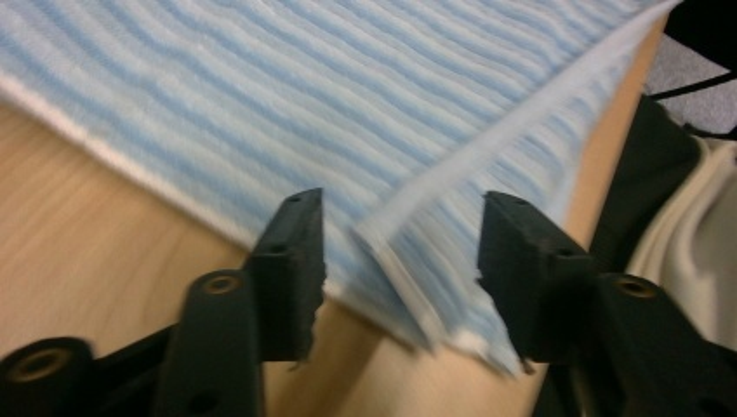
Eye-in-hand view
Who's closer to the camera, pixel (701,139) or pixel (470,82)? Answer in a sentence.
Answer:
Measured from the camera, the closer of pixel (701,139) and pixel (470,82) is pixel (470,82).
Report the point-to-point distance between pixel (49,289) and pixel (470,82). Report lengths in cm. No need to be exact. Answer in a sentence.
Answer:
The real-world distance between pixel (49,289) and pixel (470,82) is approximately 19 cm.
i need the depth for pixel (176,21)
Report lengths in cm. No need to be exact. Answer in a sentence.
Answer:
In camera coordinates, pixel (176,21) has a depth of 17 cm.
What's the as-the-crow-flies distance from pixel (398,402) to pixel (701,139) in cm? No need to be exact. Answer in a sentence.
Answer:
Measured in 3D, the distance from pixel (398,402) to pixel (701,139) is 28 cm.
From this vantage point, how far off is pixel (398,402) in cm? No need to be exact. Answer in a sentence.
Answer:
Pixel (398,402) lies at roughly 13 cm from the camera.
From where this photo was taken, how far away is pixel (49,289) in cm? No need to be exact. Answer in a sentence.
Answer:
The distance between the camera and pixel (49,289) comes out to 12 cm.
